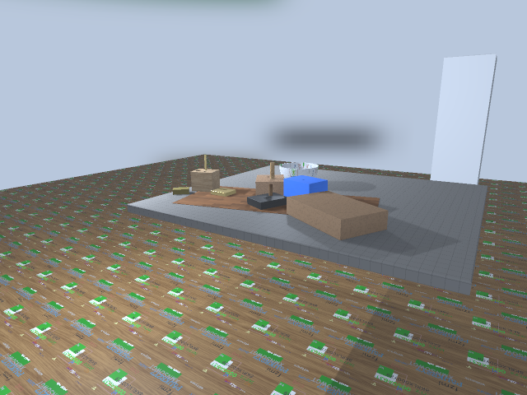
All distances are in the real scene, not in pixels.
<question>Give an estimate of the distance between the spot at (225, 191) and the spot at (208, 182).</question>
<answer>0.08 meters</answer>
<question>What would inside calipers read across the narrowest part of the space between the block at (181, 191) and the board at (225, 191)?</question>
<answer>0.08 meters</answer>
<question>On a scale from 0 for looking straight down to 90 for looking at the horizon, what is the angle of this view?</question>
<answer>75°</answer>
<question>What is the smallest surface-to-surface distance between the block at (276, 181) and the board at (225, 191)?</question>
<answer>0.08 meters</answer>
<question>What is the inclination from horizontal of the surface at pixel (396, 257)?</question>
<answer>0°</answer>
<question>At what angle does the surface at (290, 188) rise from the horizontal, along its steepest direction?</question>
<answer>90°</answer>
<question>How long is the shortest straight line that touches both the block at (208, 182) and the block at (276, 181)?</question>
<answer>0.16 meters</answer>
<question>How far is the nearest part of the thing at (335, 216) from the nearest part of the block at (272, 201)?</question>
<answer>0.08 meters</answer>
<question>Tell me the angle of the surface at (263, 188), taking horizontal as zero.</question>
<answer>90°</answer>
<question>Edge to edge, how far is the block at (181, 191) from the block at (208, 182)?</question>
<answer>0.01 meters</answer>
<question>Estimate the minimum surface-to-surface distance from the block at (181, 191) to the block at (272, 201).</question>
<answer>0.27 meters</answer>
